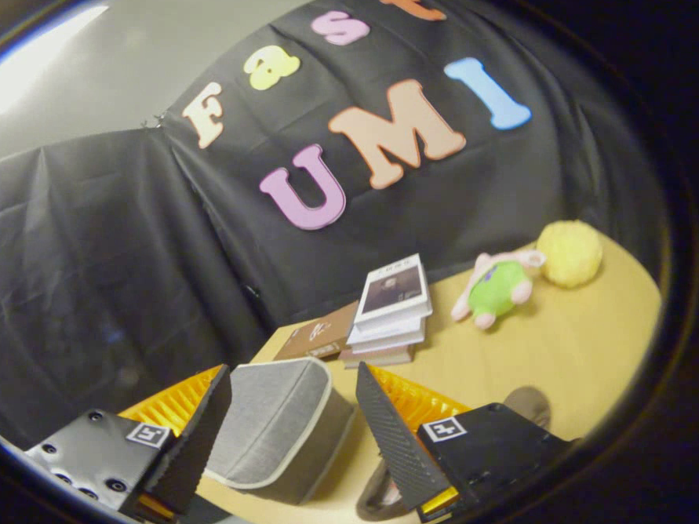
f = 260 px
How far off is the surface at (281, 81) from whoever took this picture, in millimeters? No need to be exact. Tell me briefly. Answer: Estimated at 739 mm.
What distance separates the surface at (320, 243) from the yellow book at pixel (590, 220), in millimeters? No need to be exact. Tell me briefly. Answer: I don't see any yellow book in this image.
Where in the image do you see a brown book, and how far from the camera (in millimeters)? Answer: (320, 335), 645 mm
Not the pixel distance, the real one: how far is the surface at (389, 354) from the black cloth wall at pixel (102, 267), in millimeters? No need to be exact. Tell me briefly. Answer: They're about 934 mm apart.
